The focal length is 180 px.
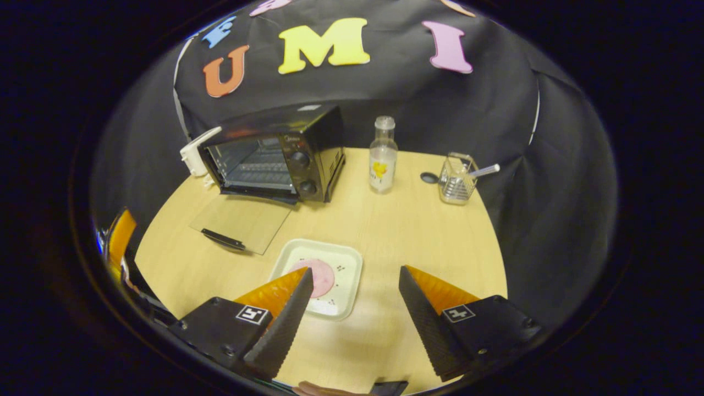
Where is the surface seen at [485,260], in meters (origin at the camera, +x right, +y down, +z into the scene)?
(0.268, 0.135, 0.267)

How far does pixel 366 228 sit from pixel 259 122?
0.384 metres

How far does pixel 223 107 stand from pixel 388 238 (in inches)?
35.70

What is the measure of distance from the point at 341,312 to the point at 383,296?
7.1cm

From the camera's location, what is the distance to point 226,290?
236 mm

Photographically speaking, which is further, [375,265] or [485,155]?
[485,155]

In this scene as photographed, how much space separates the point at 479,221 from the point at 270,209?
51.0cm

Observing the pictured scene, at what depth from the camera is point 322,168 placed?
1.134 feet

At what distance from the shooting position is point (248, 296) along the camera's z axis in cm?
8.4

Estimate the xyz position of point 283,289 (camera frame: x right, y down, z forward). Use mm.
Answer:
(-48, 68, 102)

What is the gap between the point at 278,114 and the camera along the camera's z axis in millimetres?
395

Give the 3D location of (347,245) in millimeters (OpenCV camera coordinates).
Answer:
(-11, 93, 326)

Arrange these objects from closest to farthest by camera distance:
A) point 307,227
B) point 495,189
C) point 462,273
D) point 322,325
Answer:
point 322,325
point 462,273
point 307,227
point 495,189

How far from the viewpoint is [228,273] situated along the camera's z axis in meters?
0.266

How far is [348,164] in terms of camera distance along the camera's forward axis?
1.820 ft

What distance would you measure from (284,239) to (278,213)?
87 millimetres

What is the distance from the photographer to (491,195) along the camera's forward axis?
2.284 ft

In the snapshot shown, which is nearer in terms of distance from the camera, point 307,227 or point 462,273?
point 462,273

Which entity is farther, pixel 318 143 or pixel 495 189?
pixel 495 189

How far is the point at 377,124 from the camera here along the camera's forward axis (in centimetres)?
32.8

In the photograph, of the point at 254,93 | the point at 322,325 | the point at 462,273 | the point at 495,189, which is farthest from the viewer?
the point at 495,189

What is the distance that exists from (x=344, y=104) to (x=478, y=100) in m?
0.501

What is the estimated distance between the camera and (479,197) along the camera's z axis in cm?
40.5
